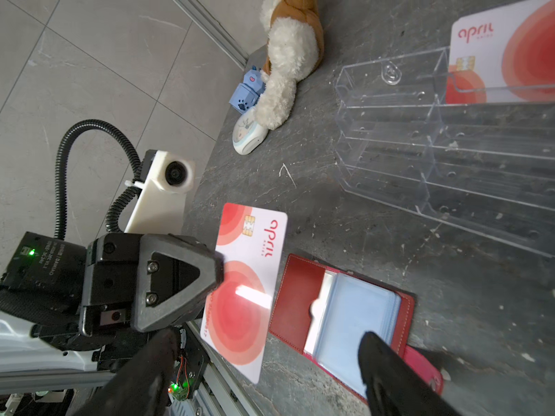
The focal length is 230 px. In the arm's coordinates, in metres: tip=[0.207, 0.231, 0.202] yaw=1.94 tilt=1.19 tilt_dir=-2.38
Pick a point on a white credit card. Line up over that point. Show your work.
White credit card: pixel (250, 237)
Going straight down, the gripper lands at: (408, 352)
Offset right in the picture: about -0.017 m
Offset up in the picture: about 0.052 m
Picture right, in the arm's axes = (cos(yaw), sin(yaw)) = (cos(1.94), sin(1.94)) = (-0.361, 0.933)
Picture up, in the arm's axes = (-sin(yaw), cos(yaw)) = (-0.933, -0.361)
Move = offset right * picture right + offset up * picture up = -0.017 * (-0.361, 0.933) + 0.052 * (-0.933, -0.361) = (-0.042, -0.035) m
Target = tip + move = (0.207, 0.231) + (-0.042, -0.035) = (0.165, 0.196) m
Length of the move = sqrt((-0.042)^2 + (-0.035)^2) = 0.055 m
Already lined up (within 0.02 m)? 0.055 >= 0.02, so no
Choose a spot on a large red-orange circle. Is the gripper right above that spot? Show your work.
Large red-orange circle: pixel (239, 319)
Going straight down, the gripper lands at: (408, 352)
Offset right in the picture: about -0.036 m
Offset up in the picture: about 0.013 m
Picture right, in the arm's axes = (cos(yaw), sin(yaw)) = (cos(1.94), sin(1.94)) = (-0.361, 0.933)
Picture up, in the arm's axes = (-sin(yaw), cos(yaw)) = (-0.933, -0.361)
Move = offset right * picture right + offset up * picture up = -0.036 * (-0.361, 0.933) + 0.013 * (-0.933, -0.361) = (0.001, -0.038) m
Target = tip + move = (0.207, 0.231) + (0.001, -0.038) = (0.208, 0.193) m
Length of the move = sqrt(0.001^2 + (-0.038)^2) = 0.038 m
Lined up (within 0.02 m)? 0.038 >= 0.02, so no
